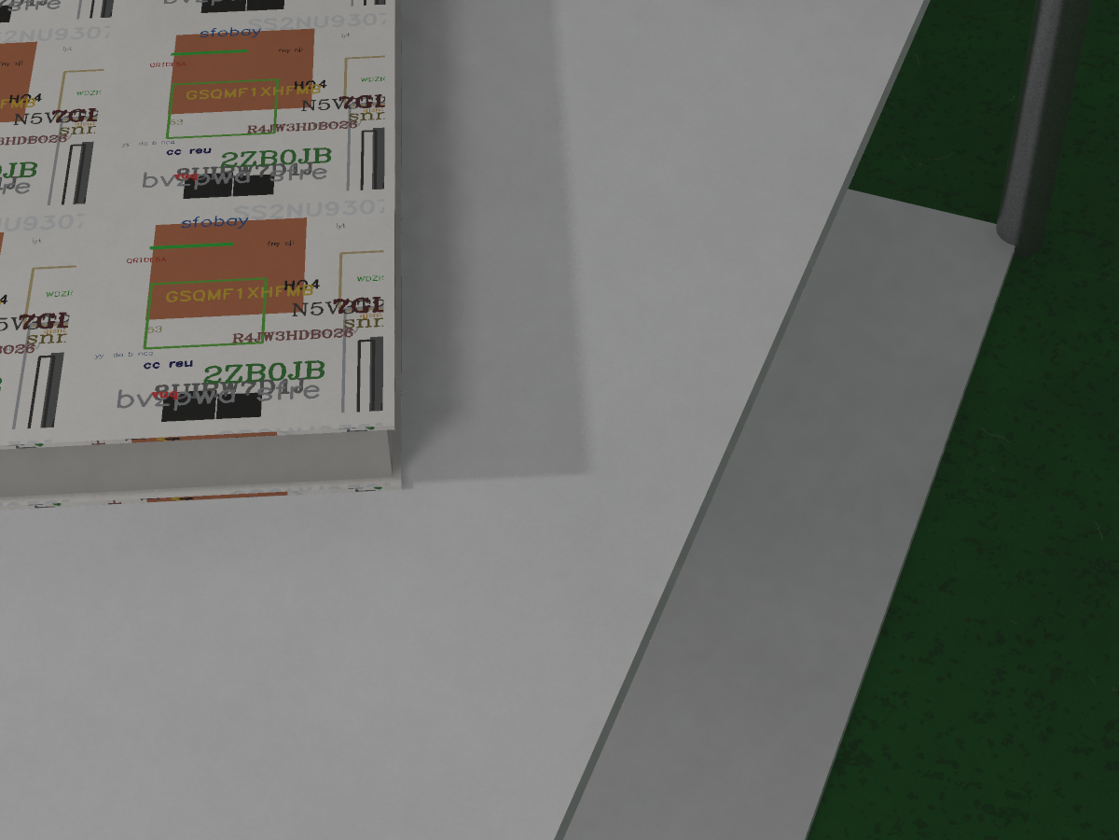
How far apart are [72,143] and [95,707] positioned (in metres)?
0.12

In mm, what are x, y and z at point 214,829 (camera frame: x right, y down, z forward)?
(-52, 62, 329)

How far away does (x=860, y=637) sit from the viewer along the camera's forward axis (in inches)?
28.53

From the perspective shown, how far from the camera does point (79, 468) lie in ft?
1.20

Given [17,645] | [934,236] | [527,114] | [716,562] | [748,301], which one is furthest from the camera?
[934,236]

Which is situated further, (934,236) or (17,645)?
(934,236)

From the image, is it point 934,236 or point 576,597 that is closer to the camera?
point 576,597

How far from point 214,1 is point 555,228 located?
0.282 feet

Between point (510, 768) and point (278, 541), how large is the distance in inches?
2.36

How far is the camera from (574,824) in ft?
2.23

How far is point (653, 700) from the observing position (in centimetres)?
71.0

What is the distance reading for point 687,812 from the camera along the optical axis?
2.235ft

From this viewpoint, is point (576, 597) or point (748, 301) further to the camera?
point (748, 301)

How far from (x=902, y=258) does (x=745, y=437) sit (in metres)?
0.11

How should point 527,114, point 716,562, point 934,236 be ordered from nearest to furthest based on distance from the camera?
point 527,114, point 716,562, point 934,236

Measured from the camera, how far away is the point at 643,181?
42.3 cm

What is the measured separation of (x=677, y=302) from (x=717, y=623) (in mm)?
342

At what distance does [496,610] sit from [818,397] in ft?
1.50

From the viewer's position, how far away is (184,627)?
13.92 inches

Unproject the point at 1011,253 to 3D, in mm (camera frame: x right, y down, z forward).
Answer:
(175, -64, 844)

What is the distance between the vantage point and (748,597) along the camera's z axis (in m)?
0.74

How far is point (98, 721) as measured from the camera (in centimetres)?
34.2

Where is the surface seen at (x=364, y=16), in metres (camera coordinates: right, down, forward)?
(-0.039, -0.080, 0.432)
